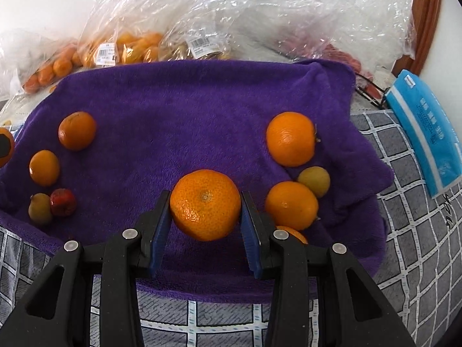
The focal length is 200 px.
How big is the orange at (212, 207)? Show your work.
Physical span ~ 3.8 cm
Endpoints: (171, 193), (238, 216)
Span in pixels = sqrt((238 - 171)**2 + (216 - 193)**2) = 71 px
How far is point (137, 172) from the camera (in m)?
0.159
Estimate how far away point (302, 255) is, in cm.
6.1
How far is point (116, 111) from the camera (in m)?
0.207
